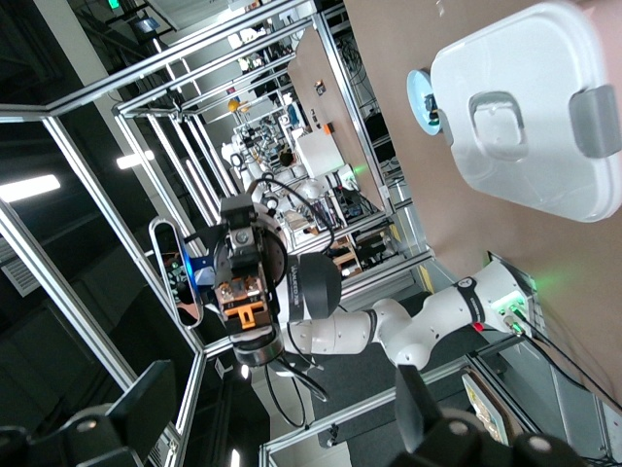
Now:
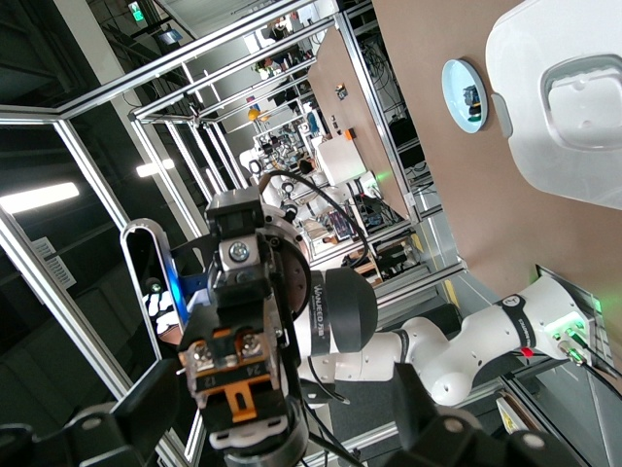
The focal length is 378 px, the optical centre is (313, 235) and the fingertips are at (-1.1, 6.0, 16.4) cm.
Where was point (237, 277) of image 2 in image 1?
[240, 253]
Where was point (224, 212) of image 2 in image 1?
[231, 213]
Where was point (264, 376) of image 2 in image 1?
[259, 302]
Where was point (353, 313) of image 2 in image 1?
[321, 287]
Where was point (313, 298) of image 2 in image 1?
[290, 275]
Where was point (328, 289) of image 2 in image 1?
[301, 269]
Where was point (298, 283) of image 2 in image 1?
[278, 260]
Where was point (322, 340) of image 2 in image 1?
[297, 308]
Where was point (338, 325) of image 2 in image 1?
[310, 296]
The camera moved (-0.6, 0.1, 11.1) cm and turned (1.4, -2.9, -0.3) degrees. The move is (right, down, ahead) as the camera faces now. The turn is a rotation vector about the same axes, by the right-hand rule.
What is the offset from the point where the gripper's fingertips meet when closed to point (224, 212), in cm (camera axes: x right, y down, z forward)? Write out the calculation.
Match in image 1: (231, 213)
Lens distortion: small
Without the rotation = (231, 213) rotated by (-1.4, 2.9, 0.3) degrees = (251, 222)
Disparity in x = 251 - 224 = 27 px
Pixels from centre = 251 - 313 = -62 px
Depth = (focal length * move right - pixels from centre * move ahead) / disparity = (378 * (-0.6) - (-62) * 11.1) / 27 = (-226.8 - (-688.2)) / 27 = 461.4 / 27 = 17.1 cm
Right of the camera = (x - centre x) * depth / focal length = (224 - 313) * 17.1 / 378 = -4.0 cm
Down from the camera = (y - centre y) * depth / focal length = (212 - 235) * 17.1 / 378 = -1.0 cm
Offset = (right, down, depth) - fingertips = (-4.0, -1.0, 17.1) - (-1.1, 6.0, 16.4) = (-2.9, -7.0, 0.7) cm
Between the fingers? no
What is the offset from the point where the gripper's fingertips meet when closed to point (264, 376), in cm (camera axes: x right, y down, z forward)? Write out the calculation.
Match in image 1: (259, 302)
Lens distortion: small
Without the rotation = (259, 302) rotated by (-1.4, 2.9, 0.3) degrees = (278, 311)
Disparity in y = 311 - 376 = -65 px
Pixels from centre = 311 - 235 = 76 px
Depth = (focal length * move down - pixels from centre * move ahead) / disparity = (378 * 0.1 - 76 * 11.1) / (-65) = (37.8 - 843.6) / (-65) = -805.8 / (-65) = 12.4 cm
Right of the camera = (x - centre x) * depth / focal length = (264 - 313) * 12.4 / 378 = -1.6 cm
Down from the camera = (y - centre y) * depth / focal length = (376 - 235) * 12.4 / 378 = 4.6 cm
Offset = (right, down, depth) - fingertips = (-1.6, 4.6, 12.4) - (-1.1, 6.0, 16.4) = (-0.5, -1.4, -4.0) cm
Between the fingers? maybe
